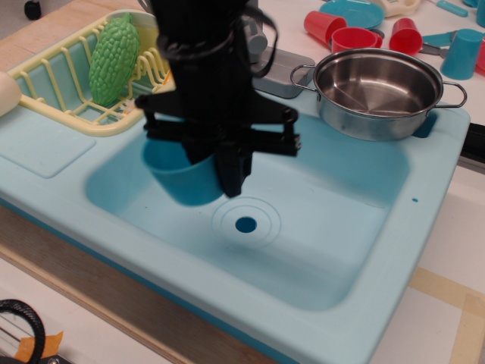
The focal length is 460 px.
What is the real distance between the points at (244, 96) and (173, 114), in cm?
4.3
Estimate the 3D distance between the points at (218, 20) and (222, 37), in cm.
1.0
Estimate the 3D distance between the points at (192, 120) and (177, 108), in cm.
1.5
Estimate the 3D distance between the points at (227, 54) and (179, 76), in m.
0.029
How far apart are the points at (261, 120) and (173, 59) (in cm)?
5.8
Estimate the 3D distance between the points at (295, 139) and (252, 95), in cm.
3.6
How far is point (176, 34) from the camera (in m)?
0.227
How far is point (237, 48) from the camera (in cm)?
25.8
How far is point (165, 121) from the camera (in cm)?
29.5
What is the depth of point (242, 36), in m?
0.263
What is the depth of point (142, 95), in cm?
28.7
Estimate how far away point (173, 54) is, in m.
0.227
